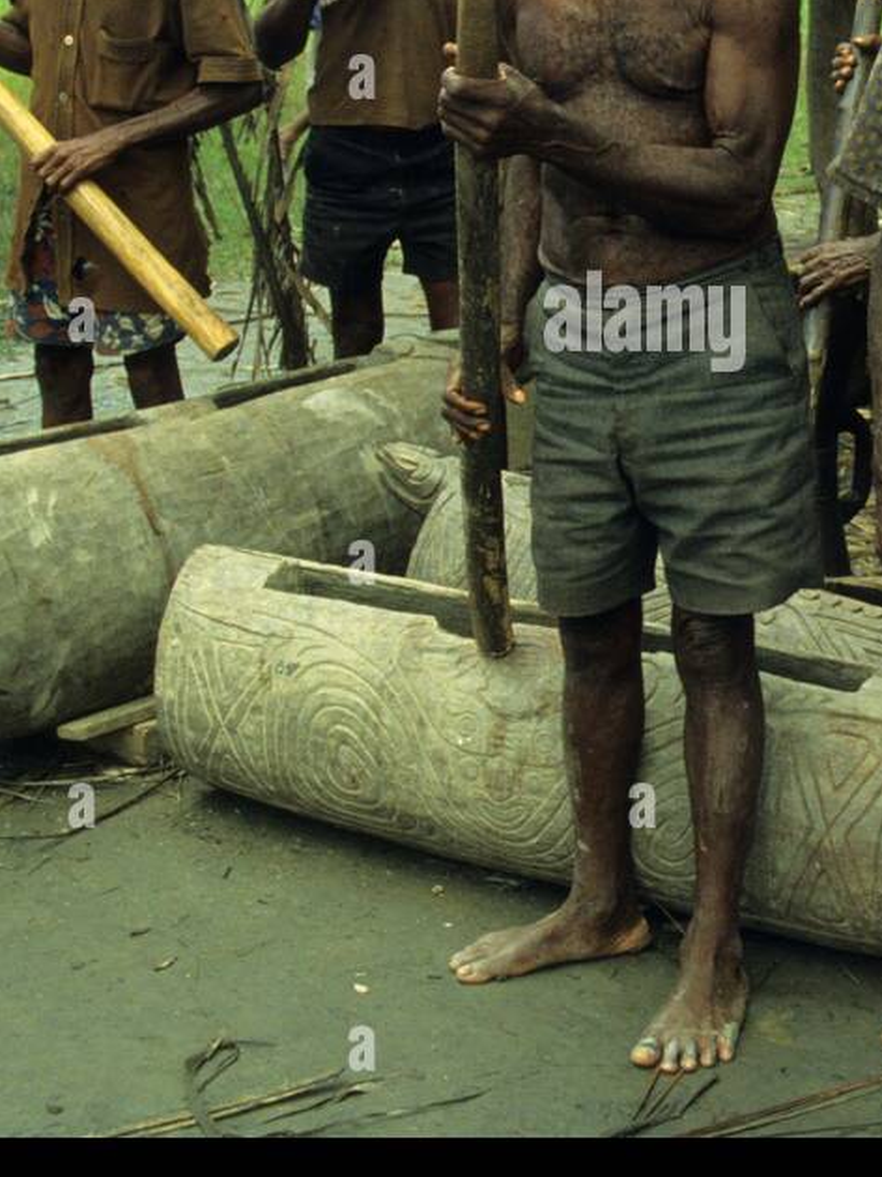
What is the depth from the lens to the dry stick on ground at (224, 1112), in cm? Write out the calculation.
Edge pixels: (122, 1138), (365, 1082)
Actual span across the line of sight ~ 40.2 cm
Span in pixels = sqrt((365 - 122)**2 + (1138 - 1082)**2) = 249 px
Focal length ~ 2220 px
Depth = focal length * actual span / span in pixels = 2220 * 40.2 / 249 = 358.4 cm
